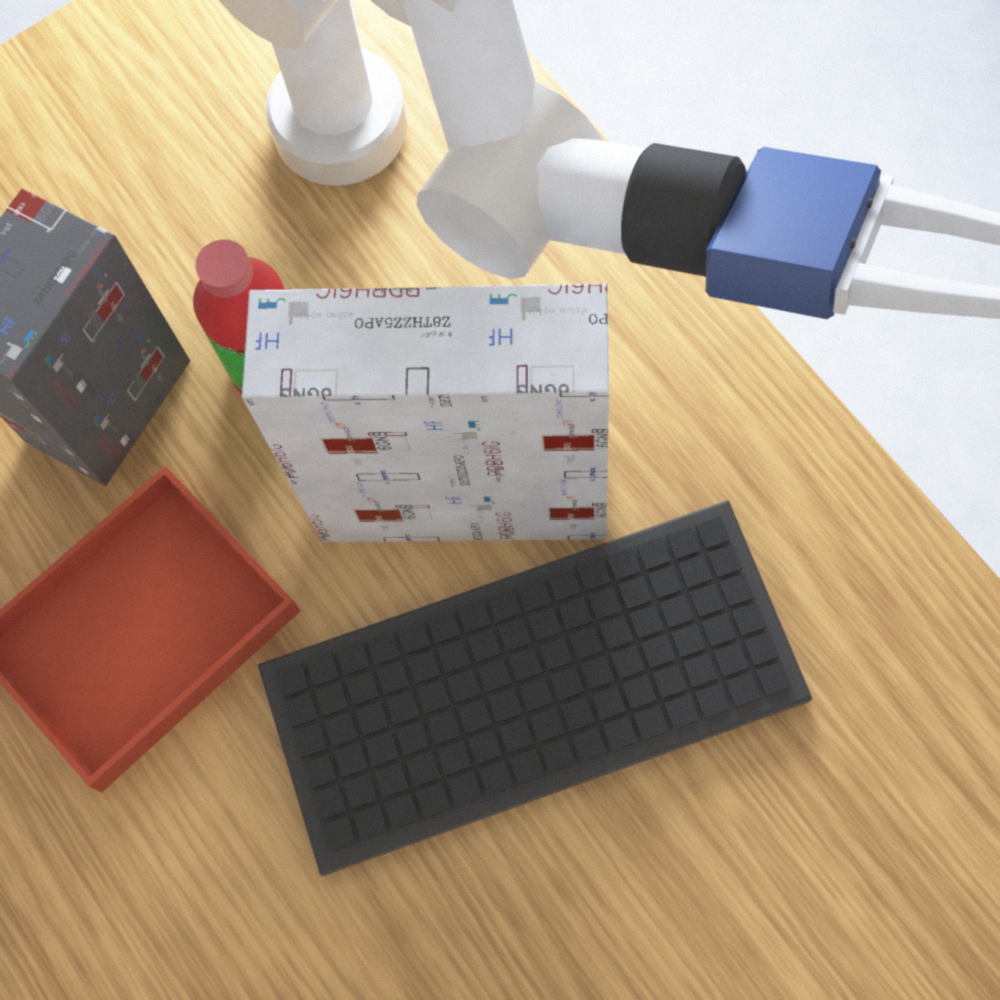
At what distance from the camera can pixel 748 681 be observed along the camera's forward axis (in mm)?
887

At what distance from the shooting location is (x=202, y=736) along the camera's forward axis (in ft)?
2.995

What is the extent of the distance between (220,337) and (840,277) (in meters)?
0.368

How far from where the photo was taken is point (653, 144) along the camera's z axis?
761 millimetres

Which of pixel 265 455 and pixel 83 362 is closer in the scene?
pixel 83 362

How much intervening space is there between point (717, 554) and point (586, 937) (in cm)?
23.5

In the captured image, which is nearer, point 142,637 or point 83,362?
point 83,362

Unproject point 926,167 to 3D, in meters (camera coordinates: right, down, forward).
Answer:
(0.578, -0.451, 2.072)

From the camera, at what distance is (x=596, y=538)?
3.072 ft

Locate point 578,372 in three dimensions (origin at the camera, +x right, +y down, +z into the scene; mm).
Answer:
(37, -60, 725)

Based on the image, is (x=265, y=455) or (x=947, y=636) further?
(x=265, y=455)

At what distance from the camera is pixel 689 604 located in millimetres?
908

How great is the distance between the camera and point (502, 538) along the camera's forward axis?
93.8 cm

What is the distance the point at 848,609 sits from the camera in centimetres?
91.5

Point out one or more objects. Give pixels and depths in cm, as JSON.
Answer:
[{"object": "tray", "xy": [135, 628], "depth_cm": 93.4}, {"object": "keyboard", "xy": [529, 686], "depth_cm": 89.4}]

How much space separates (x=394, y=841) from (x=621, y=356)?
1.100 ft

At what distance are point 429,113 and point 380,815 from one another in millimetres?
477

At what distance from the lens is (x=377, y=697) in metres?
0.899
